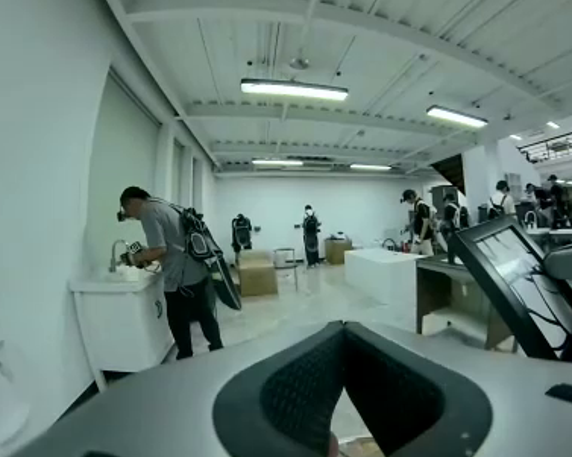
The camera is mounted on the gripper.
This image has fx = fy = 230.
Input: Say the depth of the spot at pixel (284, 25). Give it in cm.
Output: 164.8
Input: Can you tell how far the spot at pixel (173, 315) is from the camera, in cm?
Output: 158.9
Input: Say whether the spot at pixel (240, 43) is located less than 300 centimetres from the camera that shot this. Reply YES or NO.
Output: YES
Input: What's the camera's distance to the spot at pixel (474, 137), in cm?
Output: 329.2
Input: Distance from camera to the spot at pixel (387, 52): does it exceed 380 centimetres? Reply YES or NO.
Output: NO
